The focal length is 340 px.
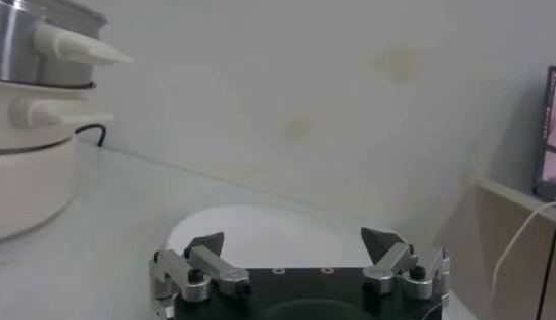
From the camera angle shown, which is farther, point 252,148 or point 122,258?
point 252,148

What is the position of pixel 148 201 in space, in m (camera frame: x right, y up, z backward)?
(-0.185, -0.060, -0.482)

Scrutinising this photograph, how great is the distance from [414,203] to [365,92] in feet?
0.87

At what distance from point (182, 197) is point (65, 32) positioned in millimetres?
308

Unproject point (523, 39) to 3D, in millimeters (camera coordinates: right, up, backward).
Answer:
(496, 243, -670)

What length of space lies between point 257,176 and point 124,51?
1.116 feet

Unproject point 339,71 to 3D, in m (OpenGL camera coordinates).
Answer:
(0.119, 0.171, -0.649)

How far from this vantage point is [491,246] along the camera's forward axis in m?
0.76

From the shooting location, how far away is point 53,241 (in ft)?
1.09

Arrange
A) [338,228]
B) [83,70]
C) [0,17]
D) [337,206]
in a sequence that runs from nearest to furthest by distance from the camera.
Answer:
[0,17] → [83,70] → [338,228] → [337,206]

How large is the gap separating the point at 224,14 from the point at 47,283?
1.673ft

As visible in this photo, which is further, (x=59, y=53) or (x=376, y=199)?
(x=376, y=199)

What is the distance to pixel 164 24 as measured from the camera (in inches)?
24.28

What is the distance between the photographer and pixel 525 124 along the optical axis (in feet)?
2.33

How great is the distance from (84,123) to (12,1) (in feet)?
0.34

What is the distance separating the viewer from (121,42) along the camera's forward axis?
2.028 feet

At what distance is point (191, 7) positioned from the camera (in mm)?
614

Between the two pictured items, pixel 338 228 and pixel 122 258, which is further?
pixel 338 228

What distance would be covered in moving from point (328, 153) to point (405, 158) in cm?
16.5

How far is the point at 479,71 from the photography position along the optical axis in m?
0.68

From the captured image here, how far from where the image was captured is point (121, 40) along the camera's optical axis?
2.027 feet

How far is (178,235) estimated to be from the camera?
0.37 metres

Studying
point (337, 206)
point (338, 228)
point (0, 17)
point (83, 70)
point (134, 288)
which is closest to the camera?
point (0, 17)
